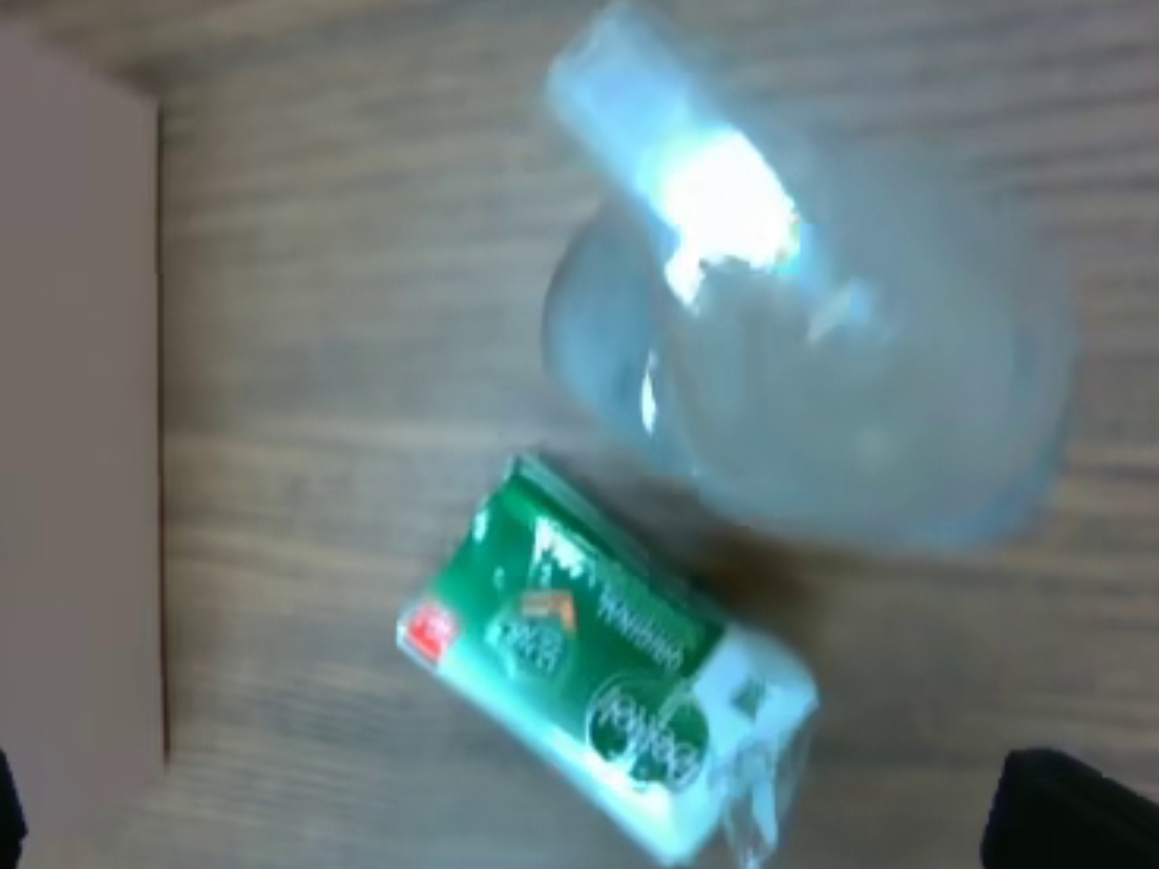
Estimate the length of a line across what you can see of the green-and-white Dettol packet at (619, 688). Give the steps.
Physical span ~ 5.0 cm
Endpoints: (561, 766), (693, 593)
Span in pixels = sqrt((693 - 561)**2 + (766 - 593)**2) = 218 px
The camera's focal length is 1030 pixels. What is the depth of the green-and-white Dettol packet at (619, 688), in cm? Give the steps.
Distance from the camera = focal length * physical span / span in pixels = 1030 * 5.0 / 218 = 23.6 cm
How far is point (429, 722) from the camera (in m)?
0.273
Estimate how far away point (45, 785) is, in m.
0.233
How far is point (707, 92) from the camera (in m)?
0.253
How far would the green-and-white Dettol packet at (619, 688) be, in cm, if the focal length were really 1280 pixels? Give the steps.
Distance from the camera = focal length * physical span / span in pixels = 1280 * 5.0 / 218 = 29.4 cm
